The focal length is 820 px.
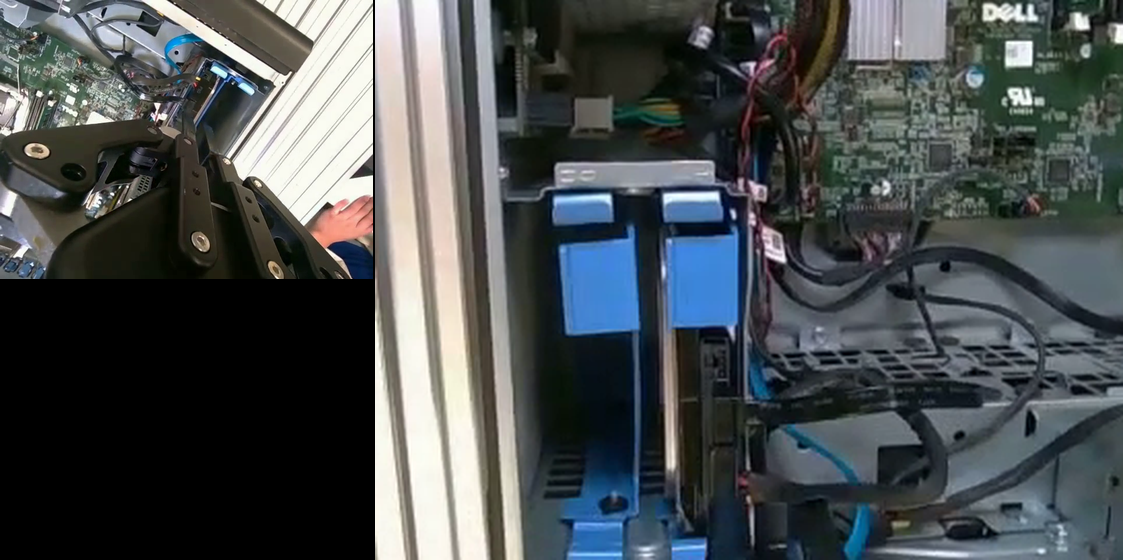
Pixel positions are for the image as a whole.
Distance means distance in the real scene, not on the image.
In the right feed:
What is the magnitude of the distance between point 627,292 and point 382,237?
196 mm

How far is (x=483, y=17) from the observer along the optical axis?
201 millimetres

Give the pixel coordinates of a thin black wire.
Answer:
(1003, 420)

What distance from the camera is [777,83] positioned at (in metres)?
0.306

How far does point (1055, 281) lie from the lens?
415 mm

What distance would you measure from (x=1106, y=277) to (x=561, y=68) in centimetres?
29.5

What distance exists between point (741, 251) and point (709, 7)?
10.0cm

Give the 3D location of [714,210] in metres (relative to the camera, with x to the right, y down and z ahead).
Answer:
(-0.010, -0.019, 0.226)

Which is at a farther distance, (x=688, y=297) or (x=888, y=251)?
(x=888, y=251)

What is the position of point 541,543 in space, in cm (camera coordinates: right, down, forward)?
(-6.4, 8.2, 24.8)

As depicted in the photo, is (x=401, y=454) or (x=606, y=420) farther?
(x=401, y=454)

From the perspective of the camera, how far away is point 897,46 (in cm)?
36.2

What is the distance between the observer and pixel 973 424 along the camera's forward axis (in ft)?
1.043

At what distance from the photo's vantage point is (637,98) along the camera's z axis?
0.355 metres

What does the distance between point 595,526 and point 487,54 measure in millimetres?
147

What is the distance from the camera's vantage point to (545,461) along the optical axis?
31.3 cm

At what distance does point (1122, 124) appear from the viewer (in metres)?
0.393

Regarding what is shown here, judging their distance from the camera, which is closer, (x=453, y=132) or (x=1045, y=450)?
(x=1045, y=450)

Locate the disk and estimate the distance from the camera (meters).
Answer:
(698, 397), 0.240 meters
